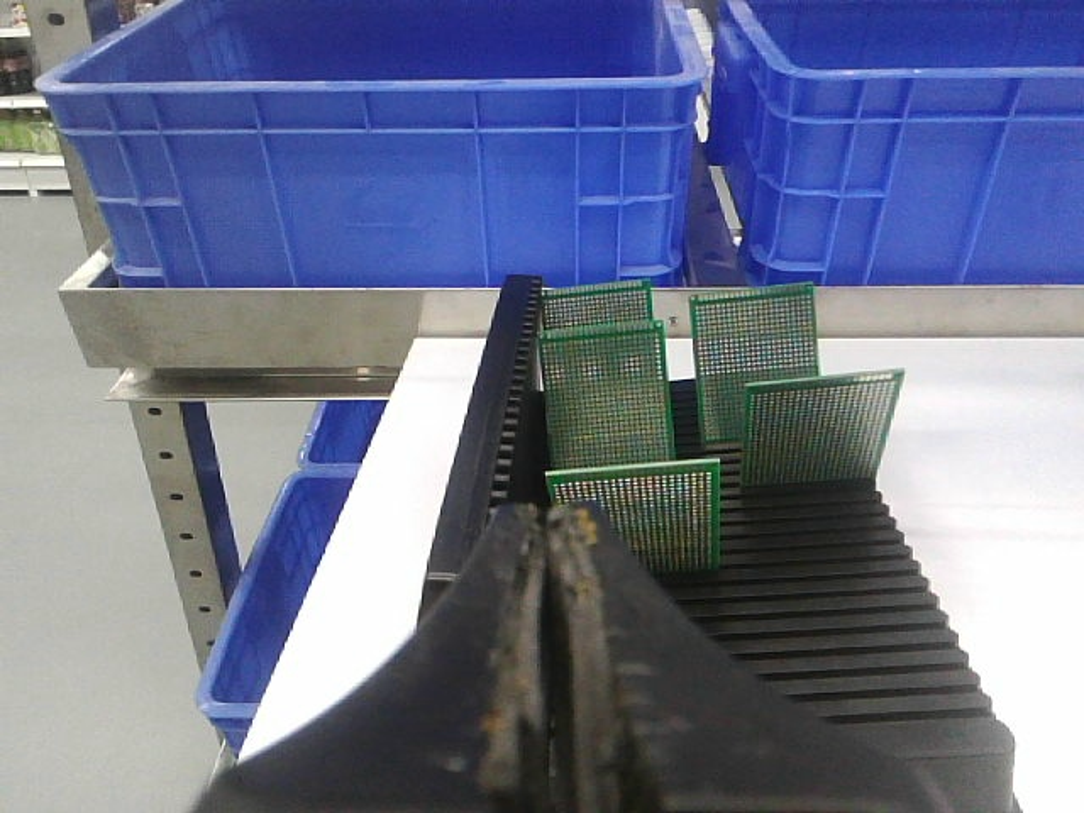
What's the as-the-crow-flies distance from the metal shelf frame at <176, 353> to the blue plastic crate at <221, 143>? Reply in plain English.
roughly 17.0 cm

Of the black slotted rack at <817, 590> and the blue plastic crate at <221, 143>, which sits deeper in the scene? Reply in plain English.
The blue plastic crate.

